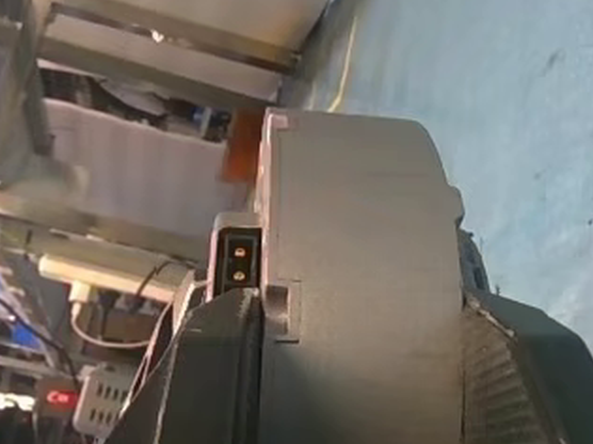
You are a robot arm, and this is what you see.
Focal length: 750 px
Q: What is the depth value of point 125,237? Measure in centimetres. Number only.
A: 98.1
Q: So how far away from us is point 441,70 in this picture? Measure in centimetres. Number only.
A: 47.3
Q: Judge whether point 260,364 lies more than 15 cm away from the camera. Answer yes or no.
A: No
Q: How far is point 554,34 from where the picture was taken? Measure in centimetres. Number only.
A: 32.5
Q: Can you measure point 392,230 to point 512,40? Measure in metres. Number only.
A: 0.301
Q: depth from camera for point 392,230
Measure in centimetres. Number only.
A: 9.7
